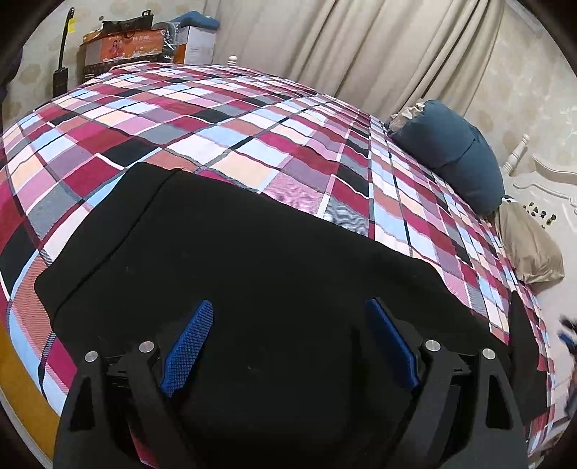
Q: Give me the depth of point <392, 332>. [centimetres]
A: 8.2 cm.
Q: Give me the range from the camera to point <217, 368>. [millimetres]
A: 98 mm.
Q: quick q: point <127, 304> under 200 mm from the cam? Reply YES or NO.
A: YES.
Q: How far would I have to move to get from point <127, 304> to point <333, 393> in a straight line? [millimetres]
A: 130 mm.
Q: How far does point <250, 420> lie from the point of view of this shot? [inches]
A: 3.2 in.
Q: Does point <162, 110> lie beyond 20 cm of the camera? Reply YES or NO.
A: YES.
